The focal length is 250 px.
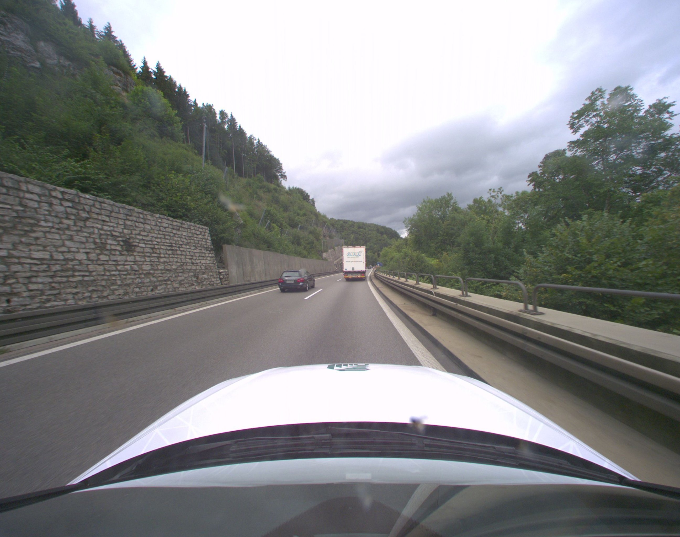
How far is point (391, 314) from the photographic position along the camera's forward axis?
8229 millimetres

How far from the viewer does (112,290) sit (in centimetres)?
805

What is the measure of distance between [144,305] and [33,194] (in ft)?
12.9

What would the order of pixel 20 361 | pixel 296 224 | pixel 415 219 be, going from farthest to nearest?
1. pixel 415 219
2. pixel 296 224
3. pixel 20 361

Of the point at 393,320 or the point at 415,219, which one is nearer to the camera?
the point at 393,320

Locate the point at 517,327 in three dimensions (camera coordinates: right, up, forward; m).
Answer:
(2.20, -0.76, 3.24)

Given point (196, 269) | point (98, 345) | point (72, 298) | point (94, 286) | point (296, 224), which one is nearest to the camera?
point (98, 345)

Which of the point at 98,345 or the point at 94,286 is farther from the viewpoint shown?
the point at 94,286

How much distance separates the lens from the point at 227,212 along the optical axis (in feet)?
60.9

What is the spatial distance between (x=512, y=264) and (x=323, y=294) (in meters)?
12.8

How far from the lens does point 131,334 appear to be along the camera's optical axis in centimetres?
618

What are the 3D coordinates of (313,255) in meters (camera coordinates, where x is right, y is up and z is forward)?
(-6.45, 2.31, 51.83)

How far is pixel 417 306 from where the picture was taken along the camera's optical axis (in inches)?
343

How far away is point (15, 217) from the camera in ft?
19.9

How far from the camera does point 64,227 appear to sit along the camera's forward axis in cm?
706

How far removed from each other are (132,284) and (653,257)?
58.1 ft

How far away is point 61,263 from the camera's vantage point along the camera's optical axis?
677cm

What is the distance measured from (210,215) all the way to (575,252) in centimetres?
1964

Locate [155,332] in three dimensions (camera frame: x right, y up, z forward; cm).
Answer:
(-476, -162, 639)

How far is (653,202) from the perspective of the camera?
14418mm

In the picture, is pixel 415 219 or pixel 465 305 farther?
pixel 415 219

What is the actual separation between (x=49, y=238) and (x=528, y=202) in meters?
36.0

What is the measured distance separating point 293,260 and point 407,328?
2596 cm
